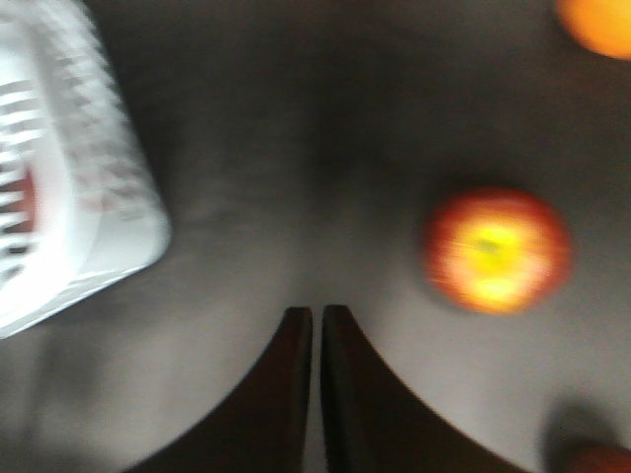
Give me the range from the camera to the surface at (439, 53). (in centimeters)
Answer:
33.5 centimeters.
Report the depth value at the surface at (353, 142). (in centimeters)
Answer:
34.0 centimeters.
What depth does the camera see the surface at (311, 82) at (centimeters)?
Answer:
34.8 centimeters.
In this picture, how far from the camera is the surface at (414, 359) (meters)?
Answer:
0.331 meters.
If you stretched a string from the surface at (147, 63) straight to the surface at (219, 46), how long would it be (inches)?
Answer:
2.1 inches.
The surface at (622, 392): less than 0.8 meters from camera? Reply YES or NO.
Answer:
YES.
